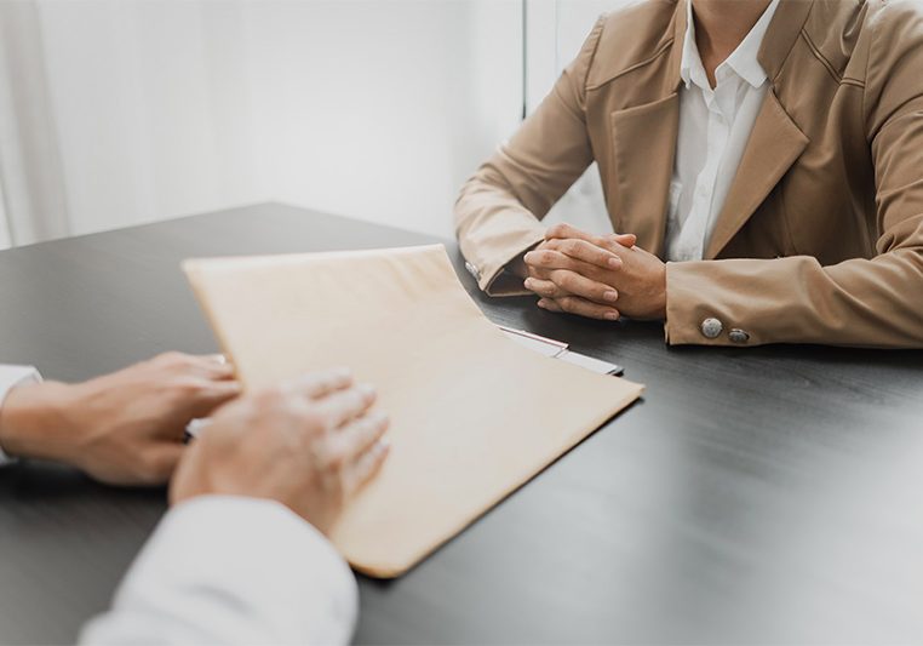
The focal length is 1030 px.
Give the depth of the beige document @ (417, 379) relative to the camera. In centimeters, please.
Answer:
About 66.8 centimeters.
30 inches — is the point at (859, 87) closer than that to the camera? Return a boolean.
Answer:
false
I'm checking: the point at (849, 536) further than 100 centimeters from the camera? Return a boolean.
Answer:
false
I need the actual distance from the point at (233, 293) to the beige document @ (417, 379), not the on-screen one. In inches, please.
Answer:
Roughly 5.3 inches in a straight line.
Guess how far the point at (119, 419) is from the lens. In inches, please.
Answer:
24.0 inches or so.
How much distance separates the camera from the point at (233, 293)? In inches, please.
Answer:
I'd estimate 23.7 inches.
